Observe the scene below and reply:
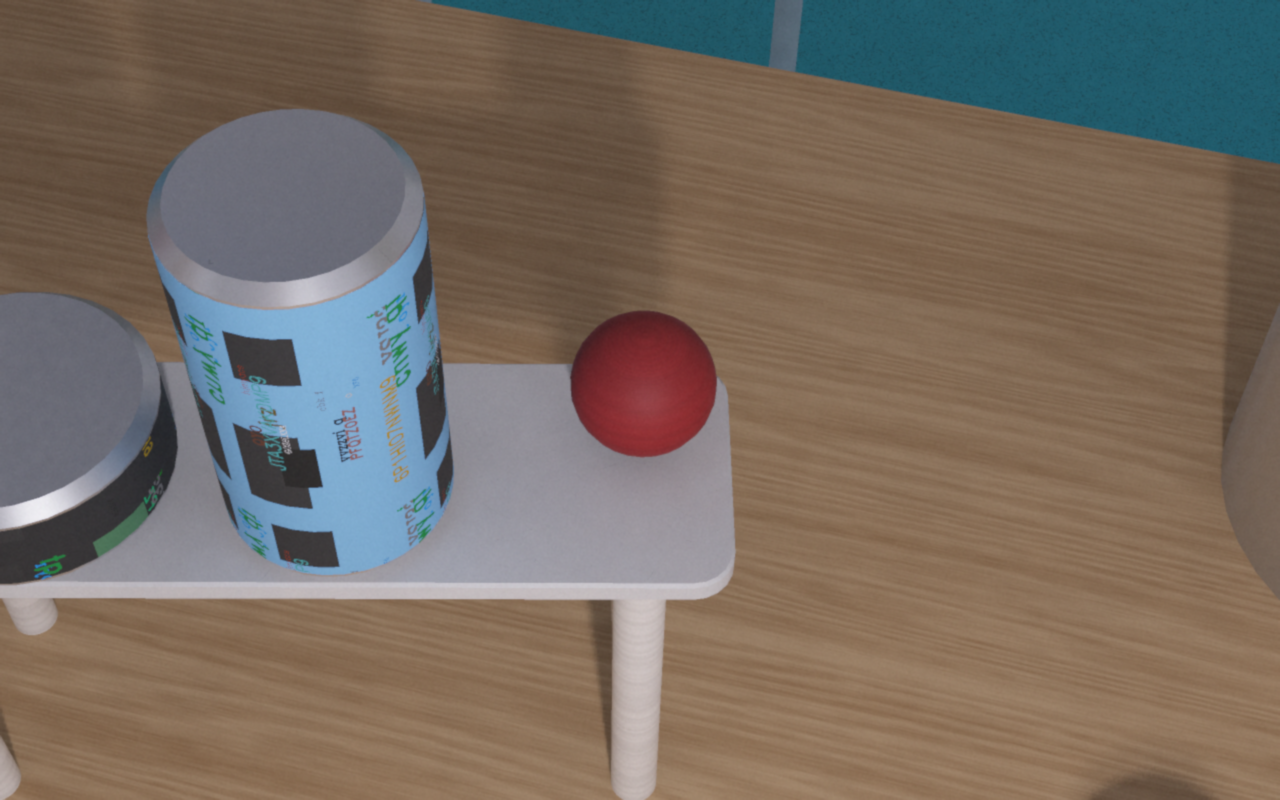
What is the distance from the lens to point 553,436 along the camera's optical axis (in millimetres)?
537

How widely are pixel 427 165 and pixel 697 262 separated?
5.22 inches

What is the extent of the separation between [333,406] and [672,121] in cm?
41.2

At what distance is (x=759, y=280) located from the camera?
763 millimetres

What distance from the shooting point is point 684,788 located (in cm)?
61.7

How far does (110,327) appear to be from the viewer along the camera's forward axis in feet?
1.688

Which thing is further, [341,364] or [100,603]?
[100,603]

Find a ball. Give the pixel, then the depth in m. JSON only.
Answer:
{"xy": [643, 383], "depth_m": 0.501}

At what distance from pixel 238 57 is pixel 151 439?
39.0cm

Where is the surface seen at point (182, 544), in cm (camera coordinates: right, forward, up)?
(-13.0, 51.1, -4.1)

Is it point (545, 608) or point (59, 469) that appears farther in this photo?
point (545, 608)

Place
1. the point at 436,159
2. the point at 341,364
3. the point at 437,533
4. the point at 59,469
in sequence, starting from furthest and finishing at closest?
the point at 436,159, the point at 437,533, the point at 59,469, the point at 341,364

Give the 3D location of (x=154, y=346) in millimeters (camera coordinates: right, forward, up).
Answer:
(-199, 735, 22)

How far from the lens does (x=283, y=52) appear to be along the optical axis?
0.847m

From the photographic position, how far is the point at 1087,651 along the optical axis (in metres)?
0.653

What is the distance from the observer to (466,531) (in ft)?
1.691

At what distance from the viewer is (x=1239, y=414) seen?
2.256 ft

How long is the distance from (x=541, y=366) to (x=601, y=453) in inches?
1.50
